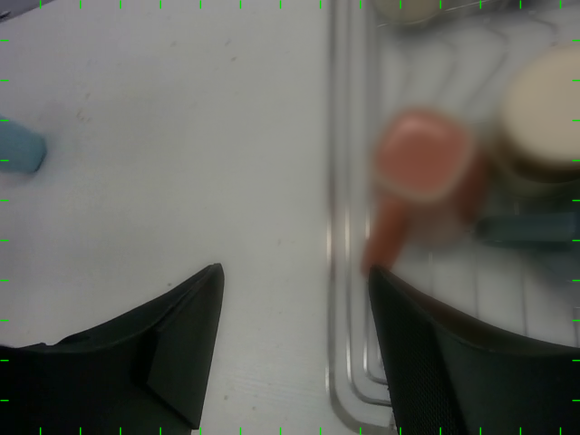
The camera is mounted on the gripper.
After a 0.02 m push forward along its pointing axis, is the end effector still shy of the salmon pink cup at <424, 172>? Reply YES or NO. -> YES
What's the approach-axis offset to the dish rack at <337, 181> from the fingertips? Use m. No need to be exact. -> 0.17 m
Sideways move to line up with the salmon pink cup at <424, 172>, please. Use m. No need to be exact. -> right 0.07 m
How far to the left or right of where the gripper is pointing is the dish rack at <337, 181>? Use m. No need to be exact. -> right 0.04 m
